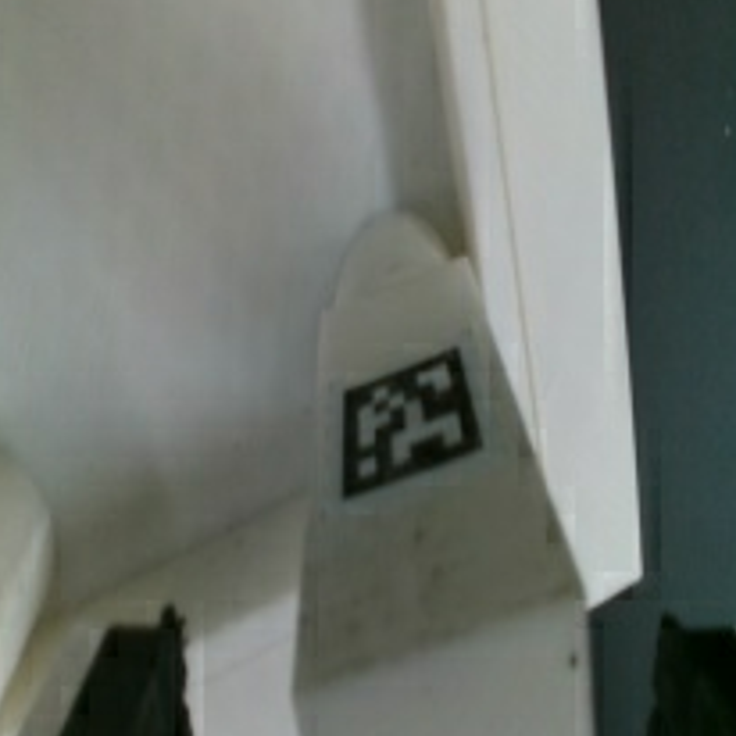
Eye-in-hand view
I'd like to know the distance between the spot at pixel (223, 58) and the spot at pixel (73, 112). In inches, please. 1.4 in
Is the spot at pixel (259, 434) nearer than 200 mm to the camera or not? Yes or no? yes
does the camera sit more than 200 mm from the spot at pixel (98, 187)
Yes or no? no
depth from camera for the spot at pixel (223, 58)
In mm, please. 134 mm
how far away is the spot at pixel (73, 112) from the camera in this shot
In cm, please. 13.5 cm
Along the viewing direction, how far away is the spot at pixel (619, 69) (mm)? 140 mm
